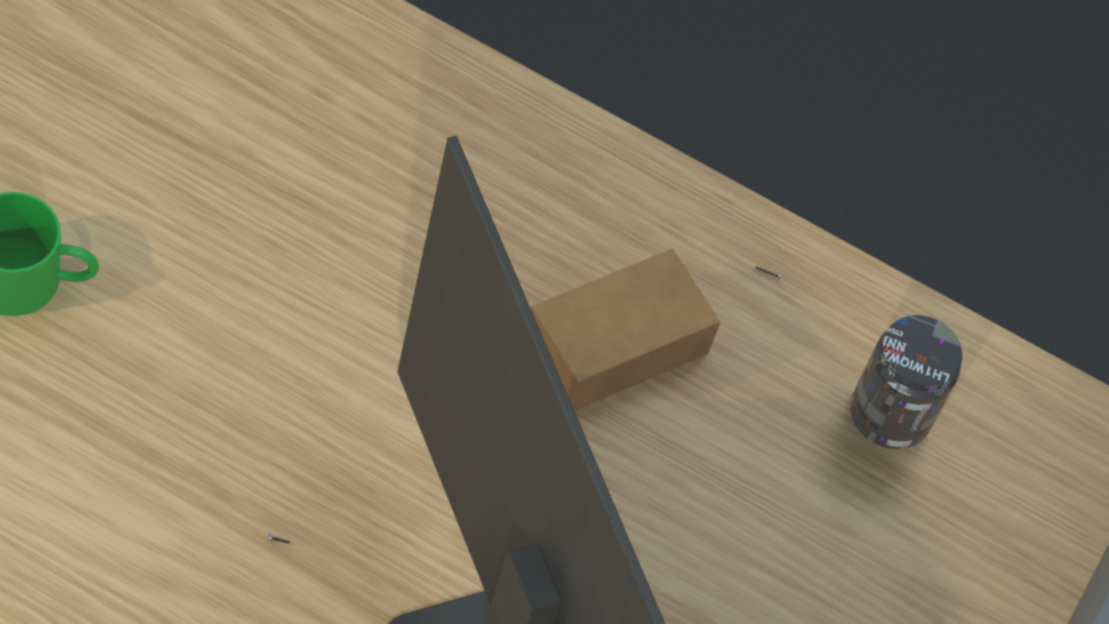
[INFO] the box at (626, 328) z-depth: 9.1 ft
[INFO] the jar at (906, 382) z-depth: 8.9 ft
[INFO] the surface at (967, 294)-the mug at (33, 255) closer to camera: the mug at (33, 255)
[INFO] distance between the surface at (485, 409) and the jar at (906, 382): 1.5 ft
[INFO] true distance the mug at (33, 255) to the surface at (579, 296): 1.7 ft
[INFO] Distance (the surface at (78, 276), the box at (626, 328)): 1.7 ft
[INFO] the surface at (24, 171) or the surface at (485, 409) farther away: the surface at (24, 171)
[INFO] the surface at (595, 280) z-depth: 9.1 ft
